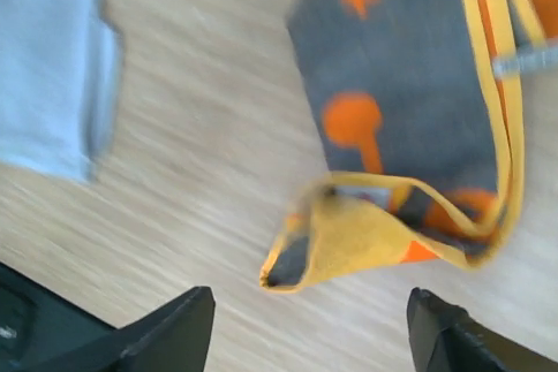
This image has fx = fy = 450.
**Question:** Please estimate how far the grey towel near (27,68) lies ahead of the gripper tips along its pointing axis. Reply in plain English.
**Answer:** About 26.5 cm.

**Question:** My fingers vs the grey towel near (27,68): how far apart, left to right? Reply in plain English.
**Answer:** For the grey towel near (27,68): 23.9 cm left.

